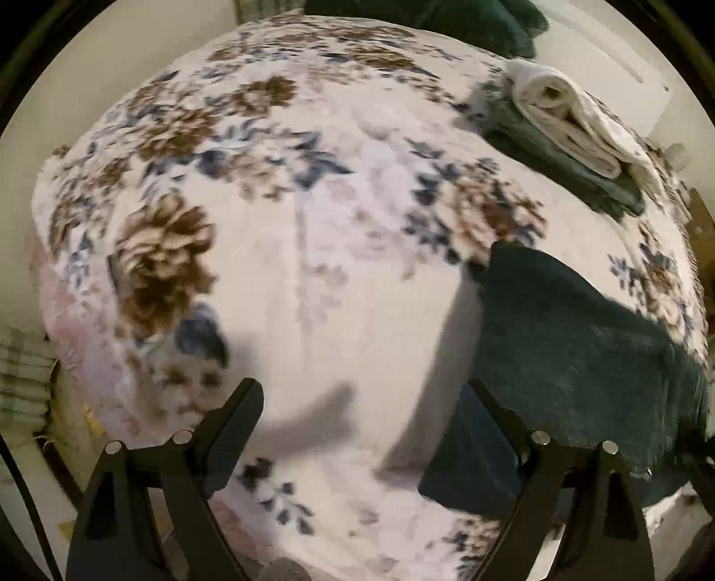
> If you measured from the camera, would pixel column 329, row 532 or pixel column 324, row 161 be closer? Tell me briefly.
Should be pixel column 329, row 532.
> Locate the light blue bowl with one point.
The camera can't see the light blue bowl from here.
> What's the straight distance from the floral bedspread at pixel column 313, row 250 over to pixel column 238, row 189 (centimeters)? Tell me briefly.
I get 11.7 cm.
